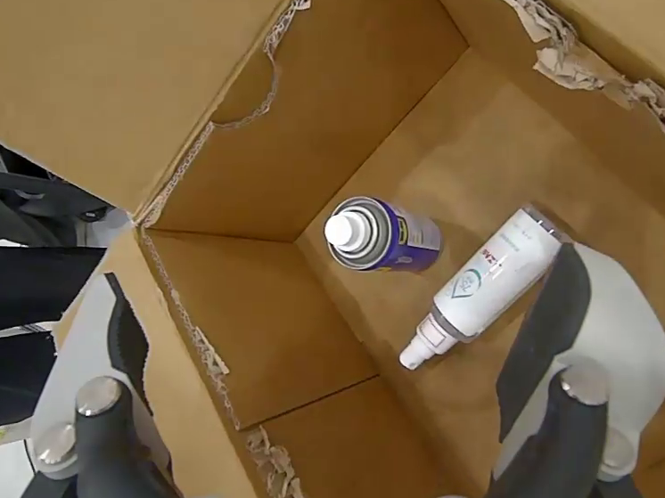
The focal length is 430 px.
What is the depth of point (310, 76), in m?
0.266
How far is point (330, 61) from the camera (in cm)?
26.5
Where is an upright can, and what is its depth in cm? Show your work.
Position in the image: (381, 237)
Edges: (379, 269), (385, 202)
Size in the image = sqrt((385 - 379)^2 + (269 - 202)^2) = 67 px
True size ≈ 4.2 cm
Distance = focal length * true size / size in the image = 430 * 4.2 / 67 = 27.0 cm
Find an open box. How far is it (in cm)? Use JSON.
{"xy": [345, 53], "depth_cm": 26.7}
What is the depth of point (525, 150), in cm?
29.7
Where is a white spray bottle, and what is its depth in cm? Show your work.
Position in the image: (482, 281)
Edges: (408, 369), (550, 221)
Size in the image = sqrt((550 - 408)^2 + (369 - 221)^2) = 205 px
True size ≈ 13.8 cm
Distance = focal length * true size / size in the image = 430 * 13.8 / 205 = 28.9 cm
